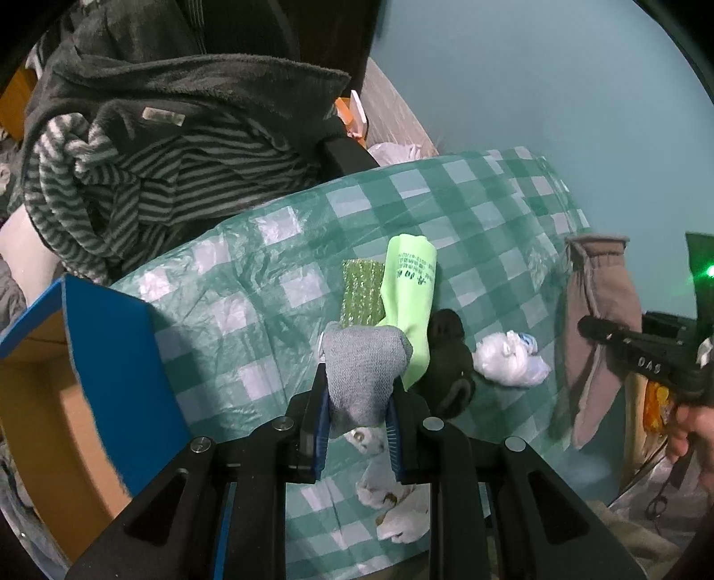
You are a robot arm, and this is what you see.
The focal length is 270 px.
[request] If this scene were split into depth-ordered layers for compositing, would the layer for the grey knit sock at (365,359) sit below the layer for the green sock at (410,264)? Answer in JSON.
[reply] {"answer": "no"}
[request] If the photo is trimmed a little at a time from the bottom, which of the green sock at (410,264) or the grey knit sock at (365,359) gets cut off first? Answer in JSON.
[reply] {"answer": "the grey knit sock"}
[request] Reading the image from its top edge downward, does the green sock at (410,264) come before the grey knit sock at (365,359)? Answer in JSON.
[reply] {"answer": "yes"}
